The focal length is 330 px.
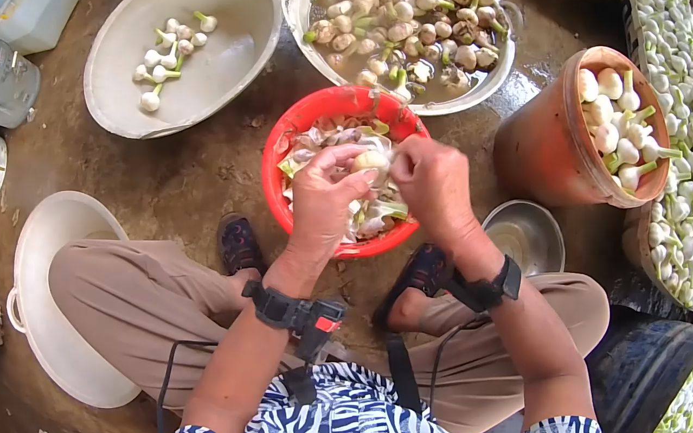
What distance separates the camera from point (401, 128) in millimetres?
569

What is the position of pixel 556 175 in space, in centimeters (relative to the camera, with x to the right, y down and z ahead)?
(42.4, -8.3, 57.2)

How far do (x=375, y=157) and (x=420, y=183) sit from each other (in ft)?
0.204

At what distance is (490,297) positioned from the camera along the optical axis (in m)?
0.324

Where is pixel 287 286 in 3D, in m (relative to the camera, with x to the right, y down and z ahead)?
(-0.061, 0.072, 0.333)

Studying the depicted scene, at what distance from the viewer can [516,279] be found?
31.5cm

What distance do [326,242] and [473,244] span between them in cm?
14.9

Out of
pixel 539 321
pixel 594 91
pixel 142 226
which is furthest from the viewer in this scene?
pixel 142 226

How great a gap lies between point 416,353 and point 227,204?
533mm

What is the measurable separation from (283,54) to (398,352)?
744 millimetres

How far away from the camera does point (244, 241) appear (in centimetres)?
70.1

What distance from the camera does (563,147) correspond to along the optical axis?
49.1 centimetres

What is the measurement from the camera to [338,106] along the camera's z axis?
0.561 m

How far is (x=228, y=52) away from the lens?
0.775m

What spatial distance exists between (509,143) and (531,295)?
502 mm

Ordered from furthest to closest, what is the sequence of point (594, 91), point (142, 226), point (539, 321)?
point (142, 226) → point (594, 91) → point (539, 321)

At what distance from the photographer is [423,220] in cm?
32.4

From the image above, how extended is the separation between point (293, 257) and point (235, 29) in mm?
765

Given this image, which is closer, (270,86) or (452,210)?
(452,210)

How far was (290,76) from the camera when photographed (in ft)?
2.640

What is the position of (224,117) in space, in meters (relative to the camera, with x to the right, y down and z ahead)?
(-0.301, -0.246, 0.759)

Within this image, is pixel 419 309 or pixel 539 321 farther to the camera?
pixel 419 309
